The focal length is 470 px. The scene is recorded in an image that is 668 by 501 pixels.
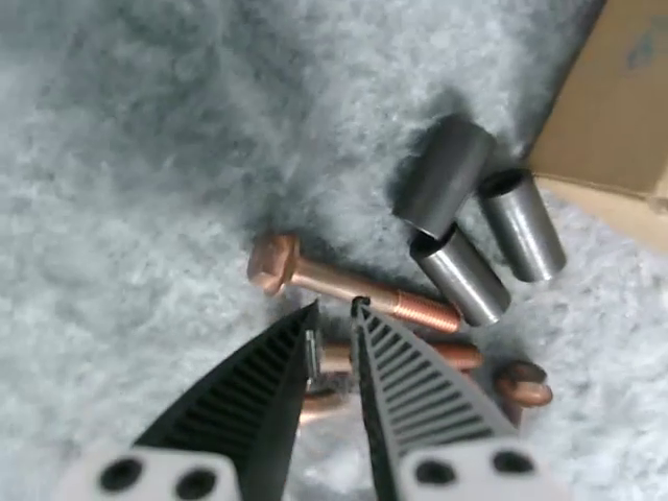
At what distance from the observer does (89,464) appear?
7.1cm

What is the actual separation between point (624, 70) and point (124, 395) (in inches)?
6.78

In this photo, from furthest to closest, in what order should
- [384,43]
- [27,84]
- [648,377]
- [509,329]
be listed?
[648,377] → [509,329] → [384,43] → [27,84]

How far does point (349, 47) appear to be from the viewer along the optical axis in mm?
137

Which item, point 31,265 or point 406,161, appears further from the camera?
point 406,161

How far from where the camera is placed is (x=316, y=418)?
15.5cm

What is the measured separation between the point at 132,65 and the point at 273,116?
0.127 ft

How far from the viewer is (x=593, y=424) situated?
0.195 m

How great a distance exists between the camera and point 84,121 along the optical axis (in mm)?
124

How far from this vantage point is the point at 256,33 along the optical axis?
0.130 meters

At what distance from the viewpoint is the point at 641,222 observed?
0.465 feet

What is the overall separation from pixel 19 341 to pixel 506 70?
0.167 metres

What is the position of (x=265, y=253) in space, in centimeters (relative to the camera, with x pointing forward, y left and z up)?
(13.3, 2.0, -0.1)

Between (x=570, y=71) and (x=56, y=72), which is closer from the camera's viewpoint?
(x=56, y=72)

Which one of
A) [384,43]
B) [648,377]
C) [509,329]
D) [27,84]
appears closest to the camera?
[27,84]

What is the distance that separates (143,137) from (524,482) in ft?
0.389

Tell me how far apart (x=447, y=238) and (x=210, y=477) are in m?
0.099

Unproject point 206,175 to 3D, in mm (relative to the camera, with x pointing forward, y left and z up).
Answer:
(135, 37, 21)

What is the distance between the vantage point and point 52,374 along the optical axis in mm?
137

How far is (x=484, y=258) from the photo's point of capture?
164mm

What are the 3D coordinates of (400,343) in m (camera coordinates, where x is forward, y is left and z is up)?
(0.102, -0.014, -0.020)

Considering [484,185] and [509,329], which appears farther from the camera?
[509,329]

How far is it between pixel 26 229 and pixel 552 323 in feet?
0.576
